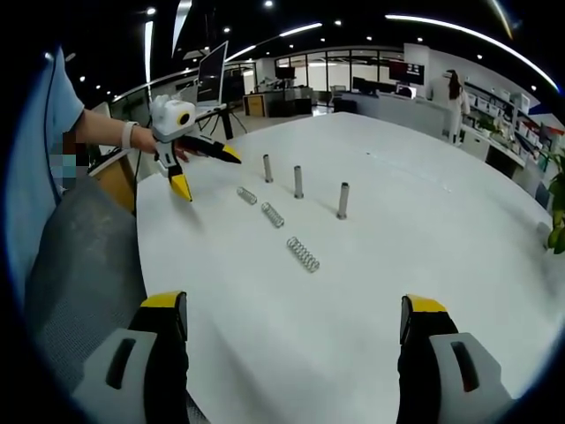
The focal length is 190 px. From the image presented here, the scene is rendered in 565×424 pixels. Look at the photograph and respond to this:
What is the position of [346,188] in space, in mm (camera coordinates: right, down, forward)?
(78, -38, 247)

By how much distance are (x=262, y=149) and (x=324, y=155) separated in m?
0.193

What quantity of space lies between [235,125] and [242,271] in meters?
4.506

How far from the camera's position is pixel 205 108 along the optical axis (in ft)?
1.849

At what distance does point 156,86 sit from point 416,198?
6.928 meters

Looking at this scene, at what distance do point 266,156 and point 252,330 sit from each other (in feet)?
0.974

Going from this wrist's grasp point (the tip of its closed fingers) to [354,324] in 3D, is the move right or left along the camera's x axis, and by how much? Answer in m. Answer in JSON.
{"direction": "right", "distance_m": 0.061}

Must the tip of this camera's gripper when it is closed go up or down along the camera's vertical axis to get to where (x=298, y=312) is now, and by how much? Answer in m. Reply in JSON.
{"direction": "down", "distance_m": 0.037}

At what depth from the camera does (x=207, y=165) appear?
491 mm

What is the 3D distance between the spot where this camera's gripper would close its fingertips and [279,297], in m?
0.073

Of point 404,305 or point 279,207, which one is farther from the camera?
point 279,207

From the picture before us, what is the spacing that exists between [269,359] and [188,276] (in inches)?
5.89

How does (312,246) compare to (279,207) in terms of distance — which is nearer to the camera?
(312,246)

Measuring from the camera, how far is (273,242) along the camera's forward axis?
25.5 cm

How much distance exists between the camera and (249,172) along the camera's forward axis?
423 mm

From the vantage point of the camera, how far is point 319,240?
0.252 m

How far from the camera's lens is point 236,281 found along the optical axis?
20.9 centimetres

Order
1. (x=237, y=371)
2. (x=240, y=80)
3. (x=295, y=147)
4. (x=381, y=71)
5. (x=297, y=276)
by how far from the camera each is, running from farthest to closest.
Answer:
(x=240, y=80), (x=381, y=71), (x=295, y=147), (x=297, y=276), (x=237, y=371)

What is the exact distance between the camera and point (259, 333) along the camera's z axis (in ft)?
0.523

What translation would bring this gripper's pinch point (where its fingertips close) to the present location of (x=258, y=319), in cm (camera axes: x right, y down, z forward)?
(-3.7, 4.5, 4.7)

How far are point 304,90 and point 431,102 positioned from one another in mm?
4477

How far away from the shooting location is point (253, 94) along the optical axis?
163.50 inches

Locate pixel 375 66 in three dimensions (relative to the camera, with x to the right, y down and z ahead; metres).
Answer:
(2.411, -4.218, 3.589)

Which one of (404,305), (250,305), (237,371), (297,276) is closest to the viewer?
(404,305)

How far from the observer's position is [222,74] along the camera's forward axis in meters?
0.446

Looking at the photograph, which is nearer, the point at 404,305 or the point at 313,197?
the point at 404,305

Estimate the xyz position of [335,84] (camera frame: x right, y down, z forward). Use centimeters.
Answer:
(132.6, -389.1, 440.6)
